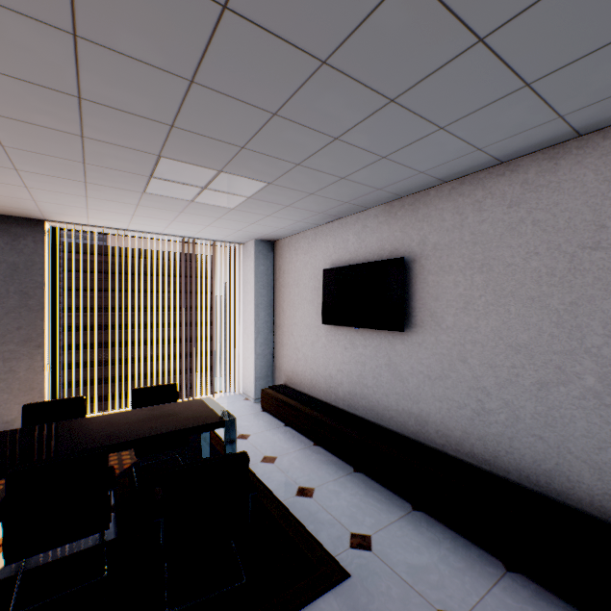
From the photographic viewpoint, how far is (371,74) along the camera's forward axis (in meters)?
1.59

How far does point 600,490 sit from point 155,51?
12.2ft

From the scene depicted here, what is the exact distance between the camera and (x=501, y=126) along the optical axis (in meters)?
2.05

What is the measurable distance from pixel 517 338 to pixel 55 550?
3.88 meters

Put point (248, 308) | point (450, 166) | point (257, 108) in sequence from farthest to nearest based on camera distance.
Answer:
point (248, 308) → point (450, 166) → point (257, 108)

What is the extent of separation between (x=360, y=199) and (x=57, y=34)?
2.75 meters

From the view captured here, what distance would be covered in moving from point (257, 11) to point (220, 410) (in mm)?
2972

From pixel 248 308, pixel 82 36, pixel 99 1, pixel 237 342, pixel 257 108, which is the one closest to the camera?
pixel 99 1

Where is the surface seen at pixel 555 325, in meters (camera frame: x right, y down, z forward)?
(1.86, 0.15, 2.30)

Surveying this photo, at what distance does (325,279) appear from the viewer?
4.44 m

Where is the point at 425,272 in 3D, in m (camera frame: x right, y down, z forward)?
(1.24, -0.34, 3.19)

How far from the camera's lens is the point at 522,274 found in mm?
2470

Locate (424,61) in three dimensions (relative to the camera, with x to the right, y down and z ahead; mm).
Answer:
(581, -1191, 1501)

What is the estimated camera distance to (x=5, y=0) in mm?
1202

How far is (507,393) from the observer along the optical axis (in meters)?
2.56

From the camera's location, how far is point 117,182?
3008 mm

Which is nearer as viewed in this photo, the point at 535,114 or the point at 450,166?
the point at 535,114

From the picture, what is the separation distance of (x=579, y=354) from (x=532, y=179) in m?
1.36

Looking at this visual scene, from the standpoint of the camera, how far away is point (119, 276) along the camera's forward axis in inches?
2109

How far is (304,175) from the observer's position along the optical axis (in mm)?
2842

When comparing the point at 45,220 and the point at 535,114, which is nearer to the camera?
the point at 535,114

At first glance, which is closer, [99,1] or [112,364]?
[99,1]

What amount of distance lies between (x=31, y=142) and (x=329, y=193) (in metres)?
2.51
